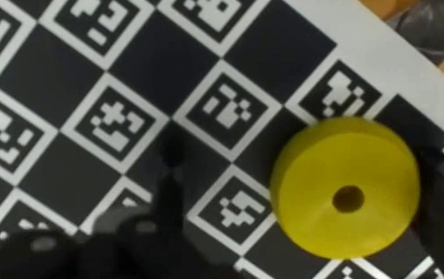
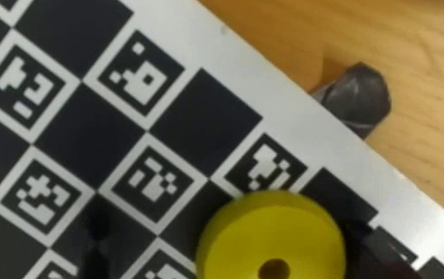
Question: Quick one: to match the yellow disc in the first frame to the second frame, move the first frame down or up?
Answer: Down

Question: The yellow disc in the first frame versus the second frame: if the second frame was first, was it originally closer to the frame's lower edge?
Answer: Yes

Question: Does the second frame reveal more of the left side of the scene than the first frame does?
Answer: No

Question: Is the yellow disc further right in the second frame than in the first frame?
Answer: No

